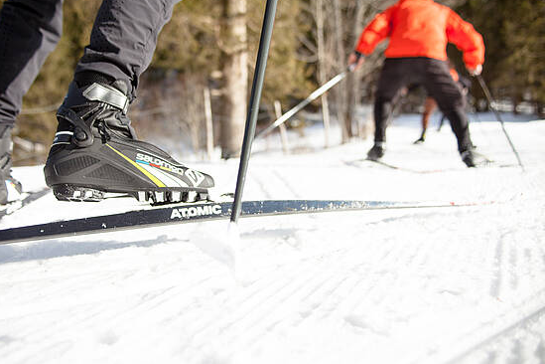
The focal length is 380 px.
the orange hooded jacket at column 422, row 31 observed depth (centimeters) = 306.6
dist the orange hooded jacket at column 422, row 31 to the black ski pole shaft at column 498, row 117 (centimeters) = 91.3
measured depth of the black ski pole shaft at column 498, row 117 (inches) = 117.0
